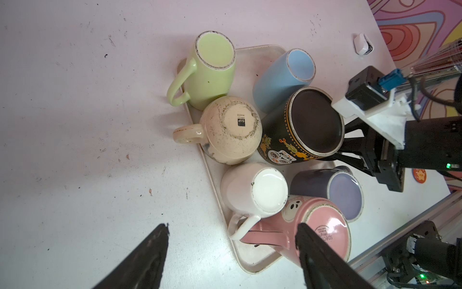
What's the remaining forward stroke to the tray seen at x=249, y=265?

Roughly 9.7 cm.

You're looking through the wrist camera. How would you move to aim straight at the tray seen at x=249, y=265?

Right: 3.2 cm / down: 21.2 cm.

